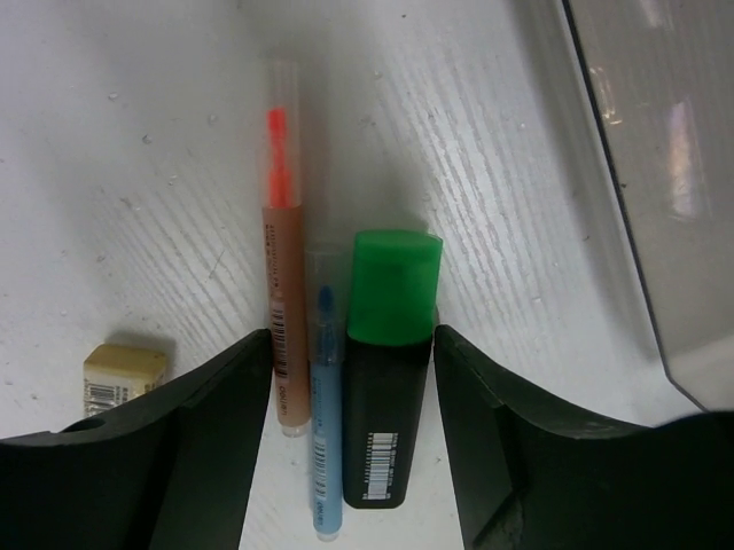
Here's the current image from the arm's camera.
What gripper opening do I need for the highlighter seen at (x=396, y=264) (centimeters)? 3 cm
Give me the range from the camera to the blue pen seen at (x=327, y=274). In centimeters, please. 14 cm
